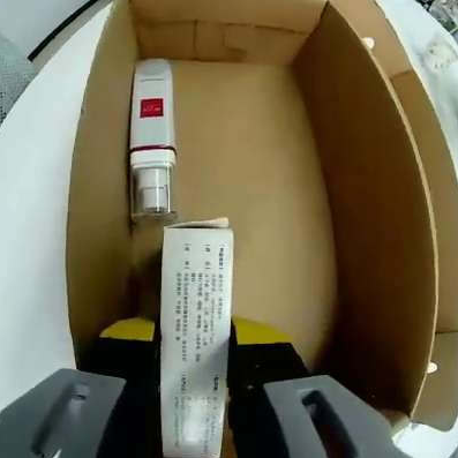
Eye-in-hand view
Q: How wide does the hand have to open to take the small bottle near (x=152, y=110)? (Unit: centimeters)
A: ~2.6 cm
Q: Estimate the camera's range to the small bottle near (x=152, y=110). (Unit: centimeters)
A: ~14.6 cm
